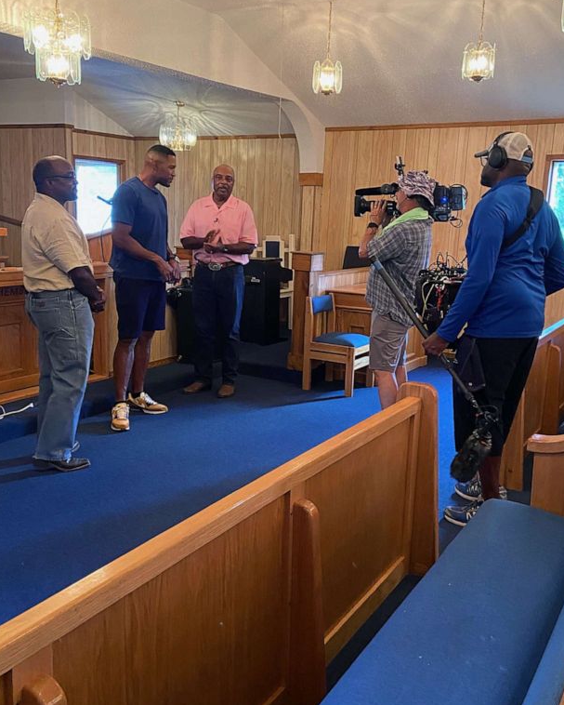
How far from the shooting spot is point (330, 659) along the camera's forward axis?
1.93m

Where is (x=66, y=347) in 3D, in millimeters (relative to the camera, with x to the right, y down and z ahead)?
(-979, -23, 3253)

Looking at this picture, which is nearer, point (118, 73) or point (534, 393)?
point (534, 393)

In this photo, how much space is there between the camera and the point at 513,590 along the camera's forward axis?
1729mm

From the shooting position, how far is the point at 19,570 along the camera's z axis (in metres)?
2.46

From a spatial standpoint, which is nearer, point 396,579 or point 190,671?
point 190,671

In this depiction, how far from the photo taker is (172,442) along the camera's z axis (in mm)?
3889

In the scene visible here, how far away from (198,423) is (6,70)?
17.5 ft

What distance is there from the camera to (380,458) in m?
2.16

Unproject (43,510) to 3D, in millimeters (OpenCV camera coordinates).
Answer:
(-988, 652, 2957)

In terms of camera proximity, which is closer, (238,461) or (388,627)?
(388,627)

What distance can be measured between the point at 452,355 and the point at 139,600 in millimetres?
1999

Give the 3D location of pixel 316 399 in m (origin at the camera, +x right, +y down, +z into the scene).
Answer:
(0.24, 0.32, 4.97)

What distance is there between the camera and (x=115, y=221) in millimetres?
3969

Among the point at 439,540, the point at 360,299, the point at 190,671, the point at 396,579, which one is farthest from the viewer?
the point at 360,299

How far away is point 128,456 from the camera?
365cm

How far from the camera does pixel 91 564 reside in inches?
99.5

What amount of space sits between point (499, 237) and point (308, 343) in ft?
8.79

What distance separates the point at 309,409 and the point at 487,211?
2.39 m

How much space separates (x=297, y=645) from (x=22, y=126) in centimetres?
783

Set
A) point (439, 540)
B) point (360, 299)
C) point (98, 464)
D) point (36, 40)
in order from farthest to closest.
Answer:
point (360, 299) → point (36, 40) → point (98, 464) → point (439, 540)

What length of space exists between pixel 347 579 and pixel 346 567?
0.14 ft

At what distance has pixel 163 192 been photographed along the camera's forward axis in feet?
31.6
